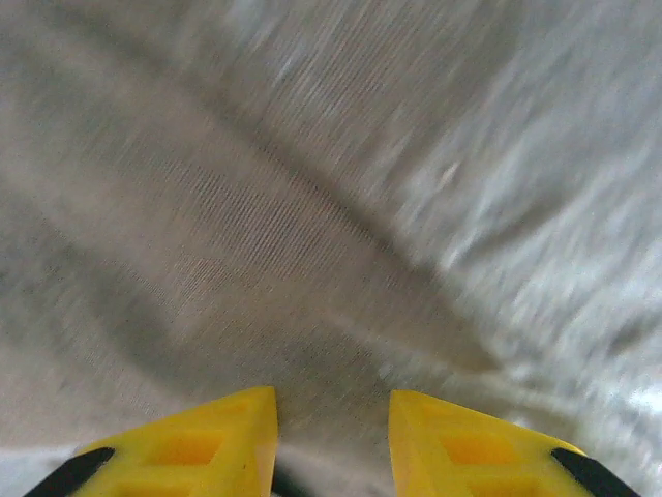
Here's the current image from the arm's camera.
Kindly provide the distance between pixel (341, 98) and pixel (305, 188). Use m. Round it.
0.02 meters.
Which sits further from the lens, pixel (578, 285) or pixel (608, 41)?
Pixel (578, 285).
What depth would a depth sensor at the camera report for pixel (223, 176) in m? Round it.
0.08 meters.
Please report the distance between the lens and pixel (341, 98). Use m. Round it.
0.07 meters.
